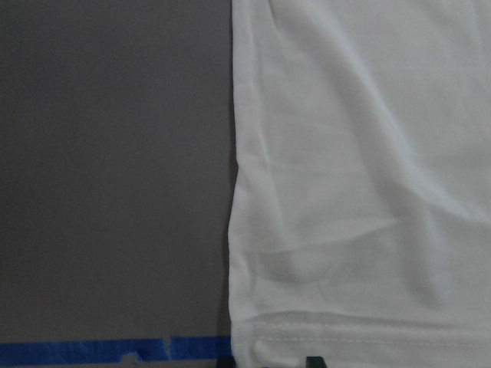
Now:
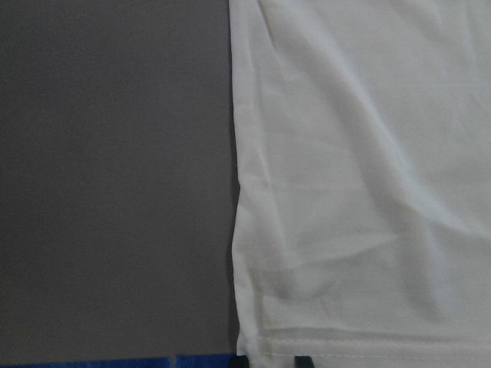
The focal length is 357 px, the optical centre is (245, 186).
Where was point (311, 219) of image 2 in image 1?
[310, 201]
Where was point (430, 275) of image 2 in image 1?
[430, 261]
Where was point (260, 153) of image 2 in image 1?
[259, 133]
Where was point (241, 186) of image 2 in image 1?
[239, 166]
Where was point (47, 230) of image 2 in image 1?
[41, 207]
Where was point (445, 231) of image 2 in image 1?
[446, 217]
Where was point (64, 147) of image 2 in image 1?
[60, 123]
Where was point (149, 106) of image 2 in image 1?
[148, 83]
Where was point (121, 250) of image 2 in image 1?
[116, 228]
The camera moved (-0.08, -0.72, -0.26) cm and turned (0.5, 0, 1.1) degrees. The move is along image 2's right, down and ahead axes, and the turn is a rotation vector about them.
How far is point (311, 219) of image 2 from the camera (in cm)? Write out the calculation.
In image 1: (310, 201)
Lens distortion: small
Without the rotation = (310, 201) rotated by (-0.5, 0, -1.1) degrees = (310, 203)
Disparity in y = 203 - 219 = -16 px
Pixels from centre = 203 - 186 = 17 px
Depth = (focal length * move down - pixels from centre * move ahead) / disparity = (357 * (-0.72) - 17 * (-0.26)) / (-16) = (-257.04 - (-4.42)) / (-16) = -252.62 / (-16) = 15.8 cm
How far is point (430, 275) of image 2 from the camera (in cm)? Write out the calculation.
In image 1: (430, 261)
Lens distortion: small
Without the rotation = (430, 261) rotated by (-0.5, 0, -1.1) degrees = (432, 261)
Disparity in y = 261 - 275 = -14 px
Pixels from centre = 261 - 186 = 75 px
Depth = (focal length * move down - pixels from centre * move ahead) / disparity = (357 * (-0.72) - 75 * (-0.26)) / (-14) = (-257.04 - (-19.5)) / (-14) = -237.54 / (-14) = 17.0 cm
